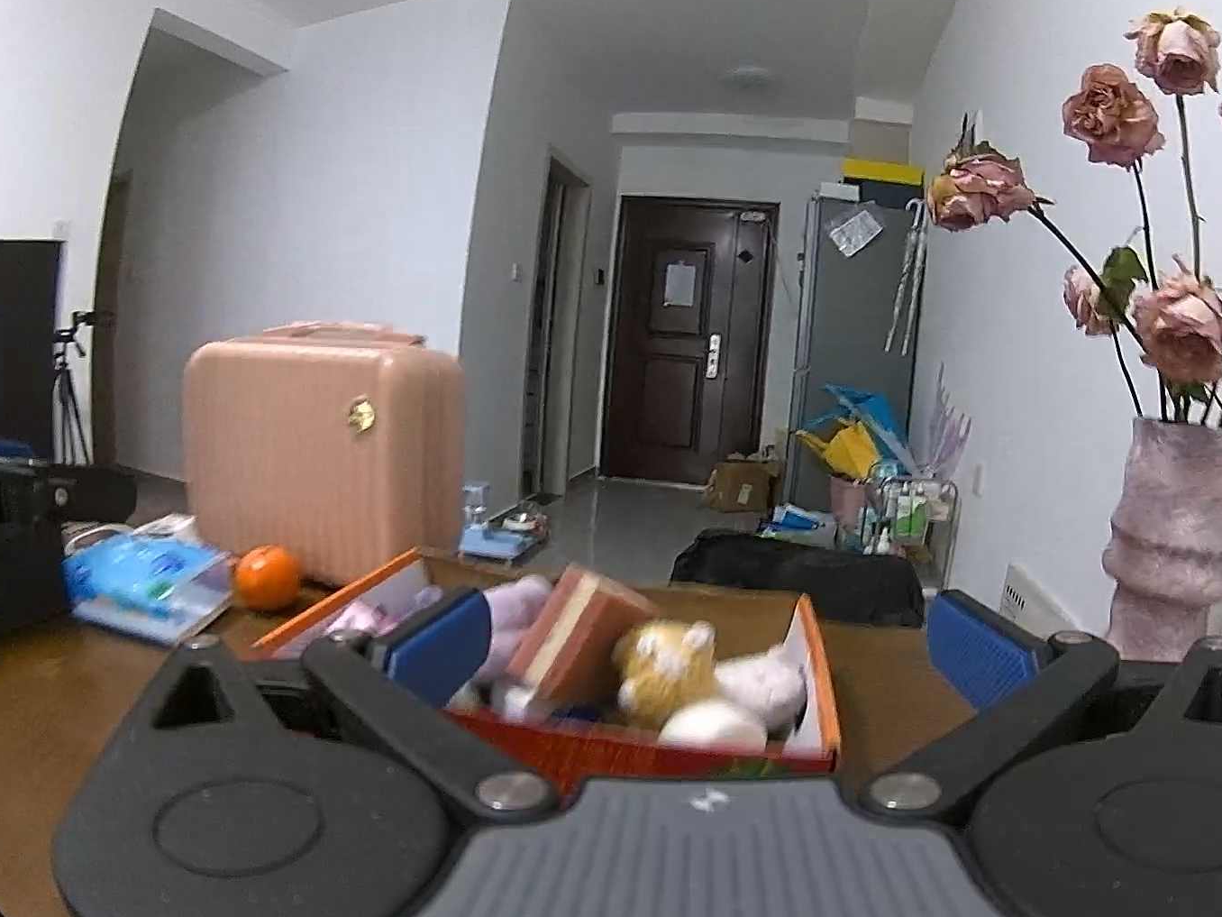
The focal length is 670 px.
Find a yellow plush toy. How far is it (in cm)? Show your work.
Position in the image: (666, 665)
Endpoints: (618, 677), (714, 671)
Span in the image = √((714 − 618)² + (677 − 671)²) = 96 px
Real span ≈ 5.2 cm
Depth = focal length × real span ÷ span in the image = 670 × 5.2 ÷ 96 = 36.3 cm
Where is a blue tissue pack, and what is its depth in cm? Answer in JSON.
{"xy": [143, 580], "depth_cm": 38.2}
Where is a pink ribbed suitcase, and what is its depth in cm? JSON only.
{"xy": [323, 453], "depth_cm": 53.6}
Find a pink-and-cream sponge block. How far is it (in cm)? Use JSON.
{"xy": [585, 629], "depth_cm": 34.6}
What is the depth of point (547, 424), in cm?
401.6
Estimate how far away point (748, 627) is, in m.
0.512
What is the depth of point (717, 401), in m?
4.860
